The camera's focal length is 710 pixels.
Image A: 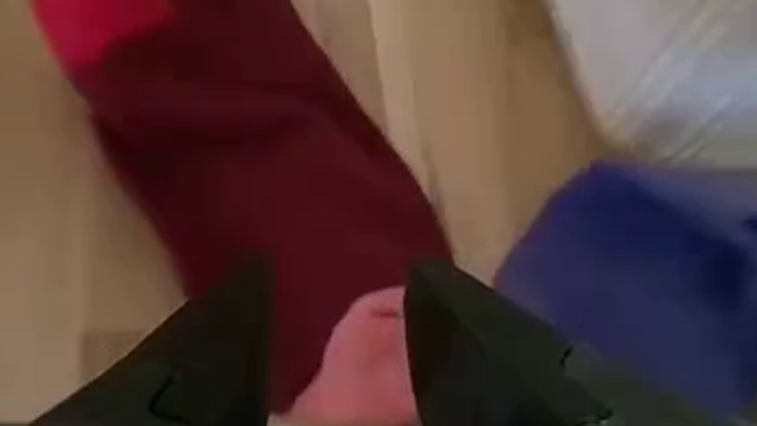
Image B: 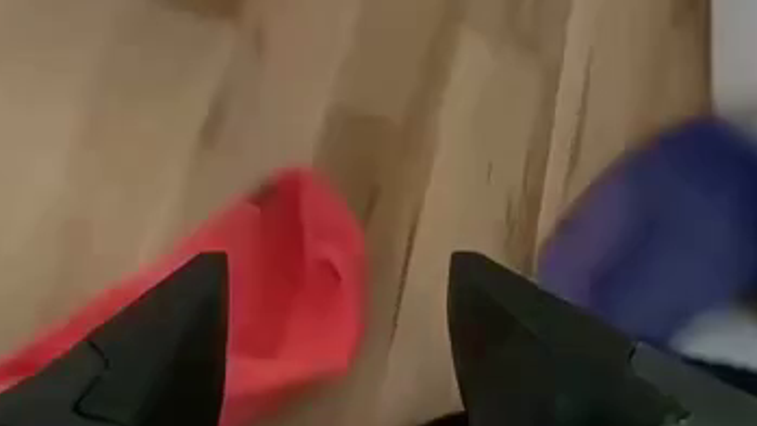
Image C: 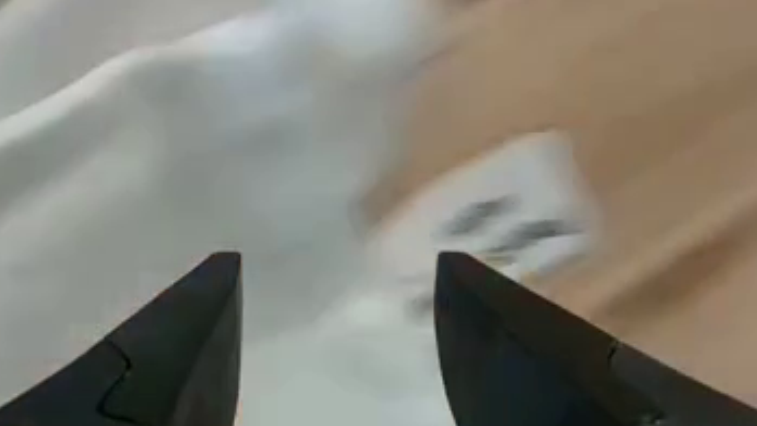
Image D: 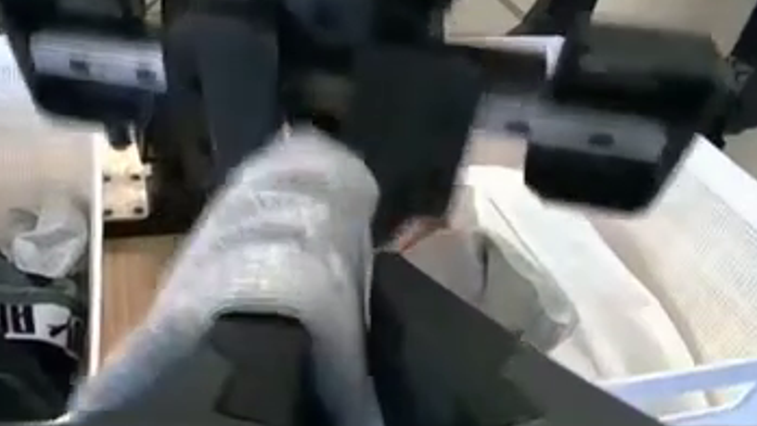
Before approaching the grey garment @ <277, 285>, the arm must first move 11 mm left and 11 mm up.
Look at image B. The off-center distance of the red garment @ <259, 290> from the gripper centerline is 18 mm left.
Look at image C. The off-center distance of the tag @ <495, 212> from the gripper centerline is 40 mm right.
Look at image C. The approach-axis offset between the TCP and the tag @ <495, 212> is 54 mm.
